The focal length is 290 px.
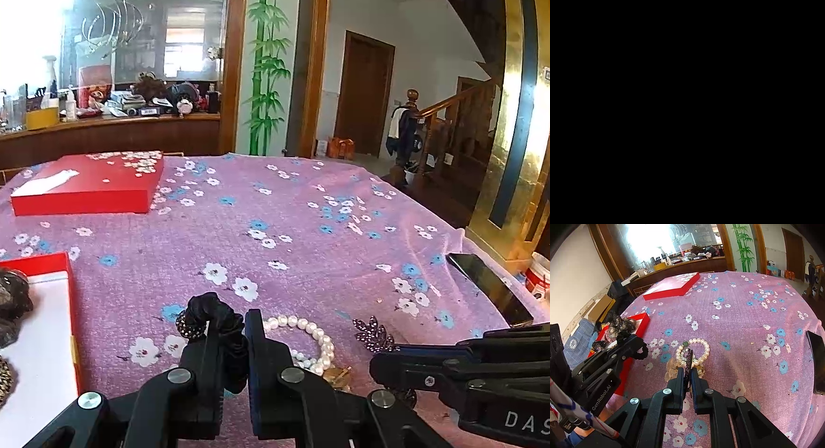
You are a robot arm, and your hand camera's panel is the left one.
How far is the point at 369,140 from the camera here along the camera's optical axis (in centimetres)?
458.5

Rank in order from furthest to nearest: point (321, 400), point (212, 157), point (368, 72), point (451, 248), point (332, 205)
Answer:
point (368, 72)
point (212, 157)
point (332, 205)
point (451, 248)
point (321, 400)

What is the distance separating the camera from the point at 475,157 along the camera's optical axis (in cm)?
273.1

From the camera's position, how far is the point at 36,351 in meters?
0.15

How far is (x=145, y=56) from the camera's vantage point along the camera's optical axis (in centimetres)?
75.8

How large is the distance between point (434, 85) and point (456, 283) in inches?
207.51

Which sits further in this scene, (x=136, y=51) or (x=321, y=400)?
(x=136, y=51)

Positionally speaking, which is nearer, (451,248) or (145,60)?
(451,248)

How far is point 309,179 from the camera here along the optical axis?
0.61m

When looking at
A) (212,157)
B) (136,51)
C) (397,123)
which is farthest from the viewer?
(397,123)

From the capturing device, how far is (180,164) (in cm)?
60.3

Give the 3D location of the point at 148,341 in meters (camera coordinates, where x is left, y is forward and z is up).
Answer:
(0.095, 0.195, -0.090)

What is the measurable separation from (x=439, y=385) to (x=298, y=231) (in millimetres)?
309

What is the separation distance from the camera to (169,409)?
0.06m

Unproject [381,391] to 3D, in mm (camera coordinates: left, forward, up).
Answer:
(-32, 69, -46)

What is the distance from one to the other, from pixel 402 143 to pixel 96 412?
299.9 centimetres

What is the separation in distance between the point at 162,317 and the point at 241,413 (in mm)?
108

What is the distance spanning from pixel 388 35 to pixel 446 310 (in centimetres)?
514.3

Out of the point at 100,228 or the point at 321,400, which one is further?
the point at 100,228

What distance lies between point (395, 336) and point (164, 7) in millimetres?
1039

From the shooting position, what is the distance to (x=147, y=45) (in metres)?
0.75

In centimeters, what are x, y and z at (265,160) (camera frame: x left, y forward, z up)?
(2.3, 69.6, 15.3)

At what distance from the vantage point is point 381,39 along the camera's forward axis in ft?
12.74
